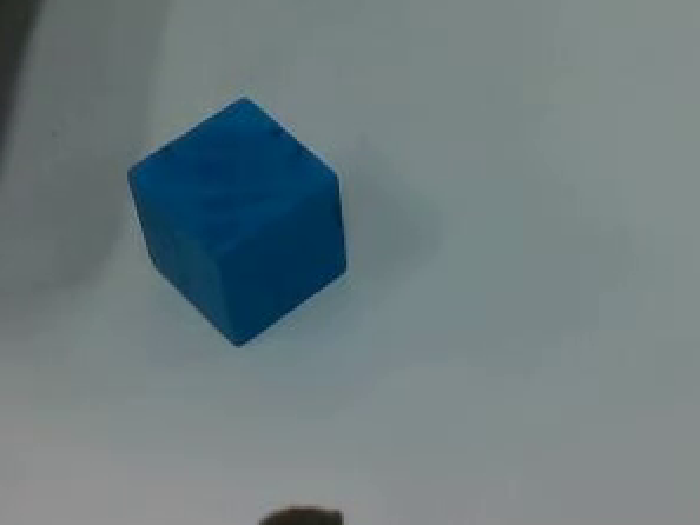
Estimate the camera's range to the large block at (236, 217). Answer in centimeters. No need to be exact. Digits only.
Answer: 44
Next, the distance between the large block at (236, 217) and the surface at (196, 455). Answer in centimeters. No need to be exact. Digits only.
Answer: 7
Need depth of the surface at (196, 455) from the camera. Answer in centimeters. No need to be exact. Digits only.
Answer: 45
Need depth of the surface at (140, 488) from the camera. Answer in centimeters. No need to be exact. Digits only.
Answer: 44
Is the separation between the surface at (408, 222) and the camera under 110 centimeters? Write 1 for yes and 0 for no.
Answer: 1
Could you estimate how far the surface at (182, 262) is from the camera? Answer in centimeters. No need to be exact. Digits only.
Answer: 46
